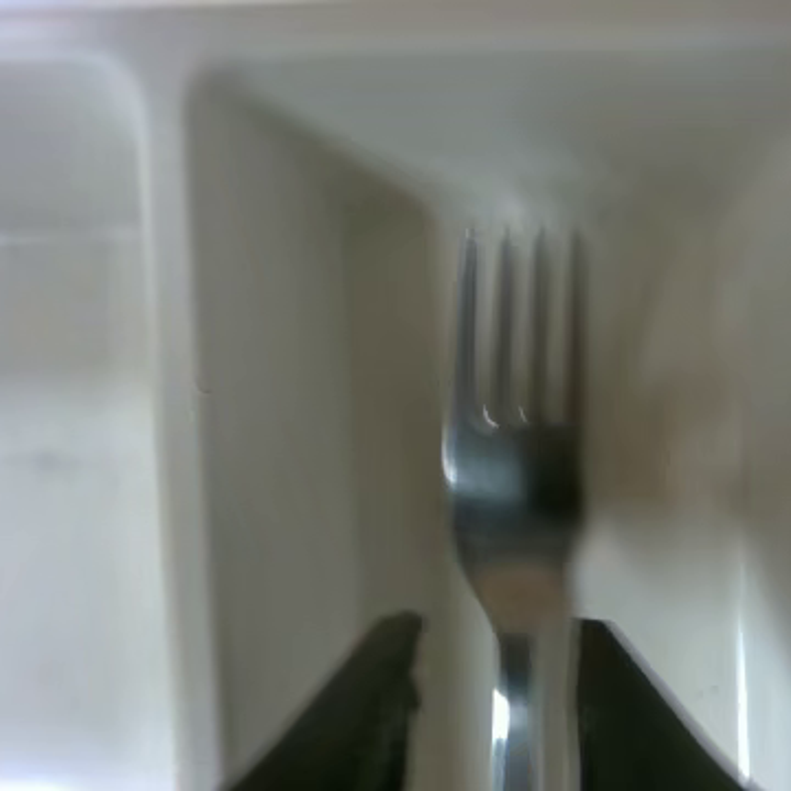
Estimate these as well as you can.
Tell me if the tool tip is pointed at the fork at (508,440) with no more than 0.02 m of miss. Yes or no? yes
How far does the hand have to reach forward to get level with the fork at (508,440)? That'd be 1.8 in.
